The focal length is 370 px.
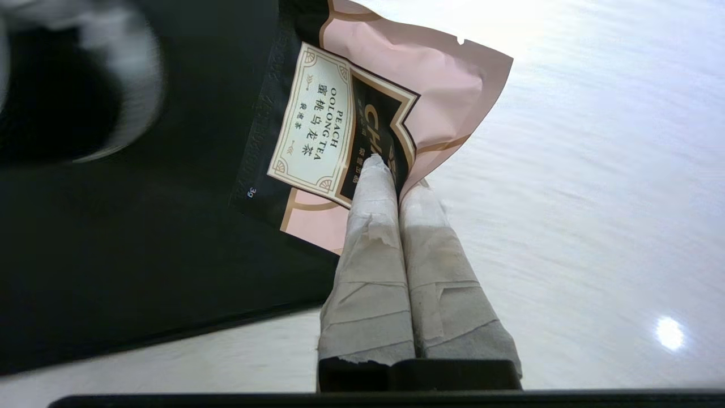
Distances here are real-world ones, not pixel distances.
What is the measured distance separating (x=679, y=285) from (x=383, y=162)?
18.9 cm

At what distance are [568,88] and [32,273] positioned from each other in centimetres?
39.4

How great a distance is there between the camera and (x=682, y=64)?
0.184m

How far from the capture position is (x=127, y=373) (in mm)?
277

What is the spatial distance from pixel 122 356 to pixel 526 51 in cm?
34.8

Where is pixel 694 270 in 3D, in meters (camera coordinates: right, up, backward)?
(0.179, -0.036, -0.197)

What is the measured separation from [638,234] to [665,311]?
0.153 feet

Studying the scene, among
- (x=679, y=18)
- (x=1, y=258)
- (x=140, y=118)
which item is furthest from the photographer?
(x=1, y=258)

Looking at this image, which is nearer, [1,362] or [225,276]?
[225,276]

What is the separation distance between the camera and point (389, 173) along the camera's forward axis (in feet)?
0.426

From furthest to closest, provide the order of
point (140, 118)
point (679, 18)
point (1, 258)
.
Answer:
point (1, 258) → point (140, 118) → point (679, 18)

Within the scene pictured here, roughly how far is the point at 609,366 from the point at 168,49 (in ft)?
1.102

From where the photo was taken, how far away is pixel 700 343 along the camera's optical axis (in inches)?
7.95

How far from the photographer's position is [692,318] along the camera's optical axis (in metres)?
0.201

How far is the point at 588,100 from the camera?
0.195m

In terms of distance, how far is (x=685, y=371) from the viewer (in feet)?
0.676

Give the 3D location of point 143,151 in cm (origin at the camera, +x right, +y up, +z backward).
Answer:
(-15.2, 3.7, -24.8)

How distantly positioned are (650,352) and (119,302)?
352 millimetres

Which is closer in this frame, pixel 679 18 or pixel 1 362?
pixel 679 18

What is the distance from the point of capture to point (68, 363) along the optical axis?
11.32 inches

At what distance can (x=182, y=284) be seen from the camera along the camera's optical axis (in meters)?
0.255

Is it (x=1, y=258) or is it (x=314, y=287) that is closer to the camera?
(x=314, y=287)

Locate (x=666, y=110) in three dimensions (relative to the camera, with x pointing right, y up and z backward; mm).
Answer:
(157, 49, -189)
